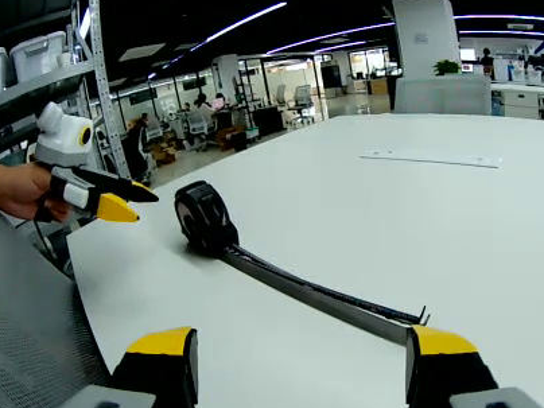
<question>Please report the distance between the lens and the point at (x=356, y=49). I need it in meters.</question>
<answer>4.70 m</answer>
<question>How far is the point at (x=267, y=267) from where the picture was taken (meters)?</question>
<answer>0.29 m</answer>
<question>Estimate the real-world distance between the point at (x=385, y=276) and the point at (x=267, y=267). I need it in meters.</question>
<answer>0.12 m</answer>
<question>What distance is the point at (x=385, y=276) from the camera at (meters)?</question>
<answer>0.24 m</answer>
